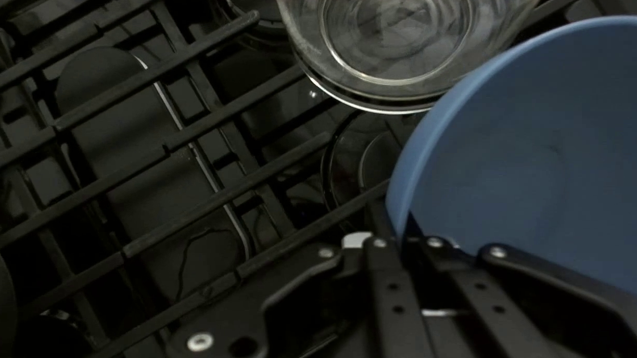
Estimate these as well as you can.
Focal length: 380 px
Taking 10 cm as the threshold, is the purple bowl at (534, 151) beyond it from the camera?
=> yes
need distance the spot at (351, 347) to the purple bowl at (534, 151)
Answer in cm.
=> approx. 17.3 cm
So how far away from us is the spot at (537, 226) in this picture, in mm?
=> approx. 221 mm
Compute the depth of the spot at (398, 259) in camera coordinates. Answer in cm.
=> approx. 11.9 cm
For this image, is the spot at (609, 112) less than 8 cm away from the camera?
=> no
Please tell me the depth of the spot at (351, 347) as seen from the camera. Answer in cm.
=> approx. 8.5 cm
